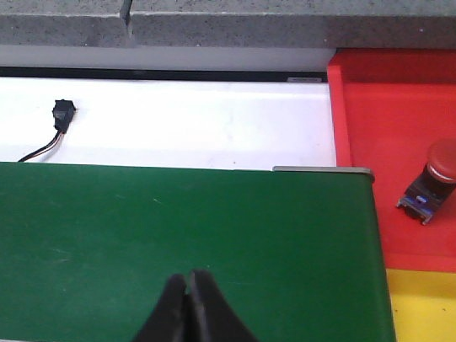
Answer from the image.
Quick one: is the small black connector at (65, 109) leftward of the tool tip? True or false? True.
Quick one: is the red button at (443, 151) leftward of the tool tip? True or false? False.
Relative to my fingertips, how far to the side is the red tray at (394, 97), in inches? Round it. 9 in to the right.
remaining TCP advance to the red button at (443, 151), in inches? Round it. 9 in.
does the tool need to go right to center on the smooth green conveyor belt at (46, 253)
True or false? False.
